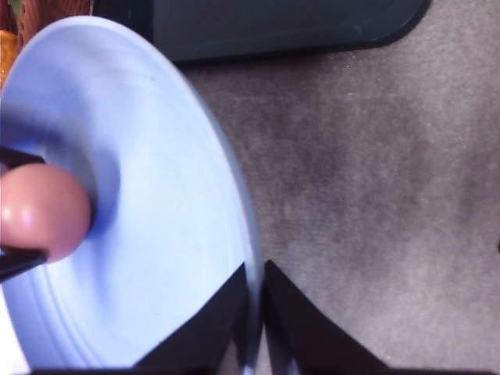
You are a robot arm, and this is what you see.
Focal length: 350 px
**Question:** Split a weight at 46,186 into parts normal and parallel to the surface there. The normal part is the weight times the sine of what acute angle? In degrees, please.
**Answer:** approx. 17 degrees

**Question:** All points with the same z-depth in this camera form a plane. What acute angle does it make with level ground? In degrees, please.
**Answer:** approx. 36 degrees

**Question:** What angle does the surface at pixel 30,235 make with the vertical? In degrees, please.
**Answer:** approx. 35 degrees

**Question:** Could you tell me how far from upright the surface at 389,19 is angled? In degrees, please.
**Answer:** approx. 89 degrees

